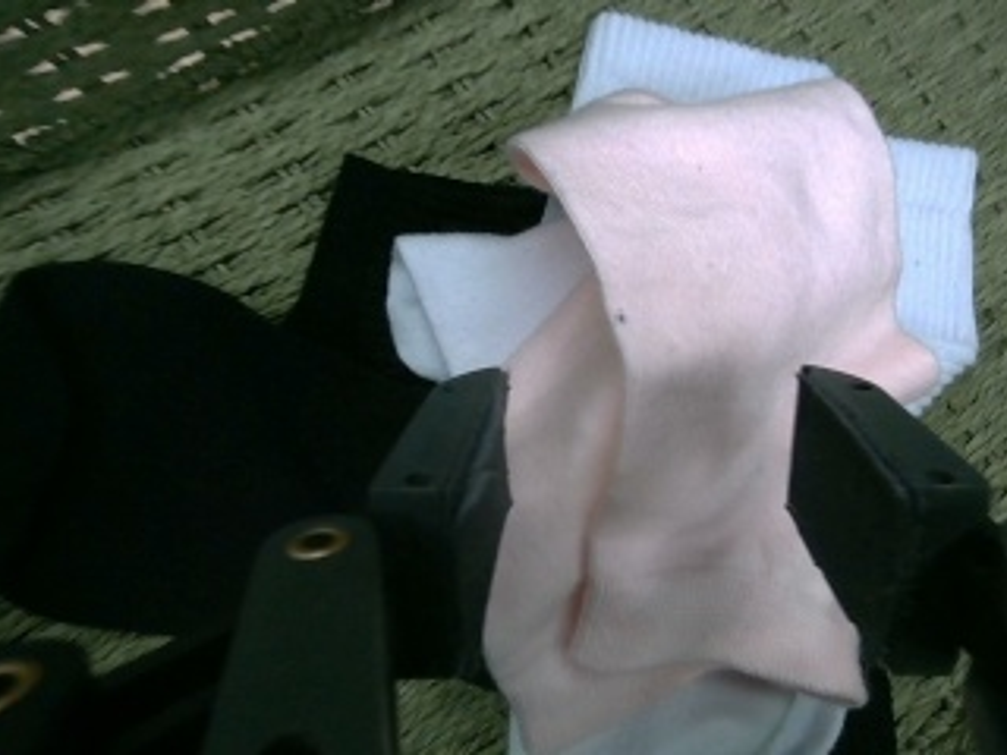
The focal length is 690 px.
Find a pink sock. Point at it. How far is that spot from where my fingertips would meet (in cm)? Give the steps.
Where the fingertips would meet: at (644, 423), depth ≈ 11.4 cm
Pink sock: at (725, 196), depth ≈ 12.5 cm
Forward = object depth − fingertip depth = 12.5 − 11.4 = 1.1 cm
Right of the fingertips ≈ 1.6 cm
Down from the fingertips ≈ -4.1 cm
Straight-line distance = √(forward² + right² + down²) = √(1.1² + 1.6² + (-4.1)²) = 4.5 cm
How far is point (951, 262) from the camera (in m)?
0.193
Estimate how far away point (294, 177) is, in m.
0.176
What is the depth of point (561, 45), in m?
0.192
